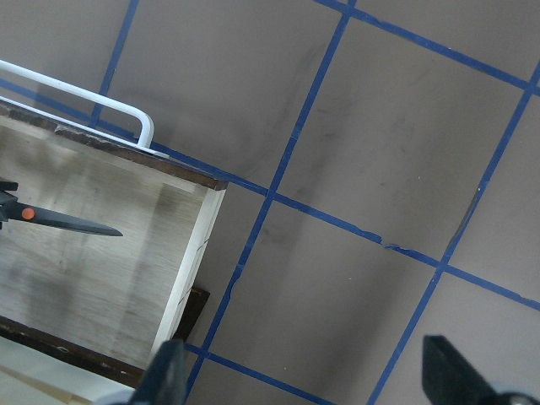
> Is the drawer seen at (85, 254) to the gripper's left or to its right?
Left, no doubt.
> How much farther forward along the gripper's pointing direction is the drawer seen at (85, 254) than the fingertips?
I'd say 0.237 metres.
